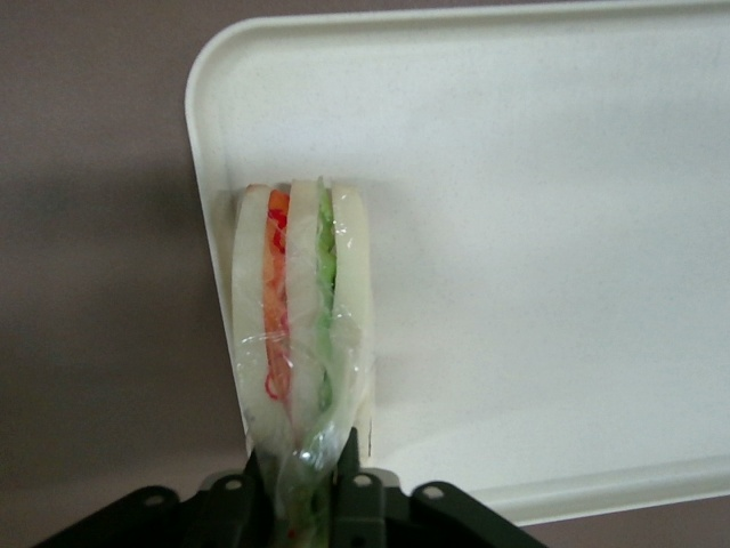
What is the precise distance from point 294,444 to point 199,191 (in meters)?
0.127

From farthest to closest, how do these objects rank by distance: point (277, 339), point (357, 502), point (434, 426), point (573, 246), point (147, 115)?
point (434, 426) > point (573, 246) > point (147, 115) > point (277, 339) > point (357, 502)

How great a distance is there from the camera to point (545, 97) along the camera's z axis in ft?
0.663

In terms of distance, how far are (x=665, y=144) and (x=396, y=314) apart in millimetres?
156

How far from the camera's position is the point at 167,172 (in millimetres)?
193

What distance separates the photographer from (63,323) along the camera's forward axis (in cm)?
20.7

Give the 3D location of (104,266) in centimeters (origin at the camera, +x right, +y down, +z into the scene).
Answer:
(-12.1, -0.6, 20.1)

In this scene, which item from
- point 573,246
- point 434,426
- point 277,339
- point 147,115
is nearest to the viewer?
point 277,339

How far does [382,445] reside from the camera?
244 mm

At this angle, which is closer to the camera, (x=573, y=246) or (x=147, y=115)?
(x=147, y=115)

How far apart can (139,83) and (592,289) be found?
235mm

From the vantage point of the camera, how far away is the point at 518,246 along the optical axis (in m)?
0.220

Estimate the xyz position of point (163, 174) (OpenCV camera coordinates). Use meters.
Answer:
(-0.090, -0.046, 0.193)

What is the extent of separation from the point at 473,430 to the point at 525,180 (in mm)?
138

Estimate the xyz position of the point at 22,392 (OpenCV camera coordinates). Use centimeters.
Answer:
(-16.9, 5.5, 21.5)

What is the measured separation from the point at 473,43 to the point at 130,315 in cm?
20.1

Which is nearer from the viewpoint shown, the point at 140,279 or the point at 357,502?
the point at 357,502

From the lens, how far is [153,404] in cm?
22.4

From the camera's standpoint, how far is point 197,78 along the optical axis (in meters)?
0.182

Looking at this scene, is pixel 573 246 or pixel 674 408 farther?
pixel 674 408

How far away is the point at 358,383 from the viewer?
0.138 meters

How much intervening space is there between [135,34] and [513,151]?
16.9 centimetres

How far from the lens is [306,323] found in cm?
13.5
